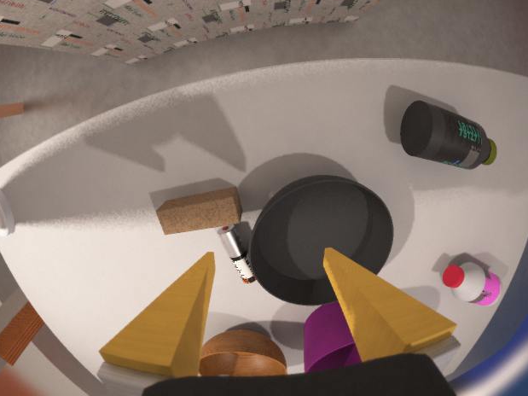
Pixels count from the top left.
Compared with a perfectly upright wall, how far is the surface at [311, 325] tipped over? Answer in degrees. 6
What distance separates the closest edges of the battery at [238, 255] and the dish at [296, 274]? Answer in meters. 0.009
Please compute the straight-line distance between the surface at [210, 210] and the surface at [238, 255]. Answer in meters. 0.058
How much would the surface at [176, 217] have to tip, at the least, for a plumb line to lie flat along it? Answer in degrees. 90
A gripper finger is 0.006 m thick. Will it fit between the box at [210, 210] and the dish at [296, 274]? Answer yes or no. Yes.
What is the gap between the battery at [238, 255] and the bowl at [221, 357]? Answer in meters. 0.078
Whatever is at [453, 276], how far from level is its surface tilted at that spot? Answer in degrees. 90
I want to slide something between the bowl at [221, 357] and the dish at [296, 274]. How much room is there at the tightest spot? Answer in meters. 0.077
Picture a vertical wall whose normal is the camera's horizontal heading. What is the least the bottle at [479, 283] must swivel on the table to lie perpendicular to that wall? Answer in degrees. 66
